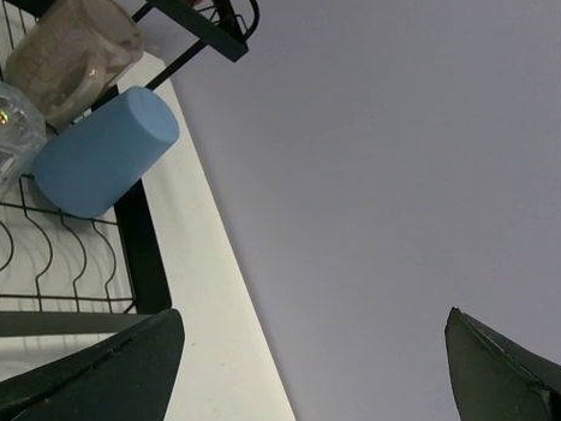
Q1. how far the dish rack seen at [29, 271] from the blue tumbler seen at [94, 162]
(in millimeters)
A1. 113 mm

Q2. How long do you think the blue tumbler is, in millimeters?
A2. 146 mm

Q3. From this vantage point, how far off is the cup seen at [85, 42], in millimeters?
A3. 445 mm

